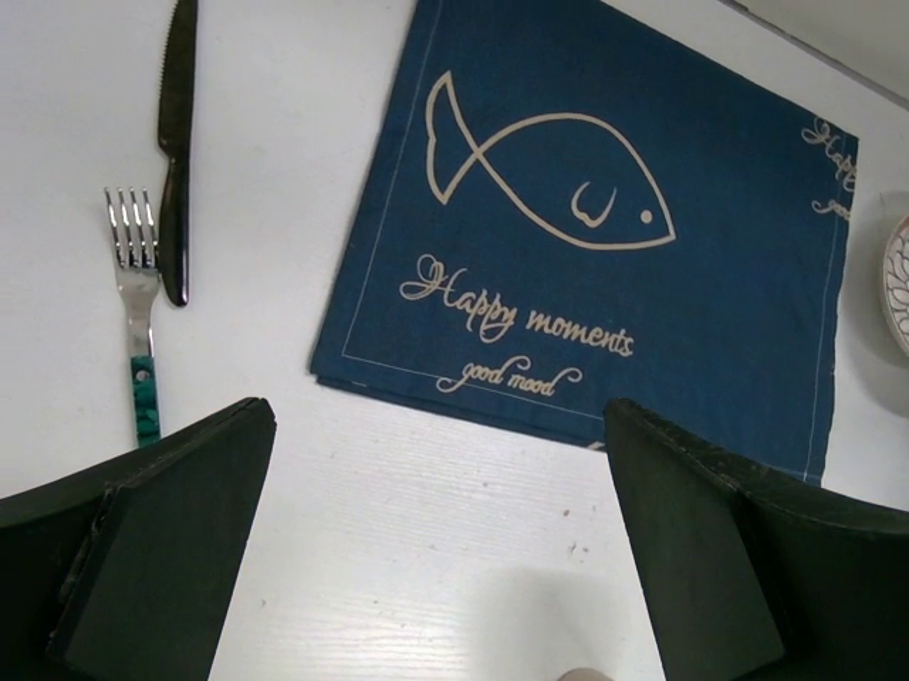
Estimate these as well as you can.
How much does the wrist need to advance for the fingertips to be even with the cloth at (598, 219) in cm? Digits only. Answer: 28.2
How much does the wrist need to advance for the fingertips to be even with the fork in cm? Digits only. Answer: 18.2
Does the fork lie on the left-hand or right-hand side of the gripper? Answer: left
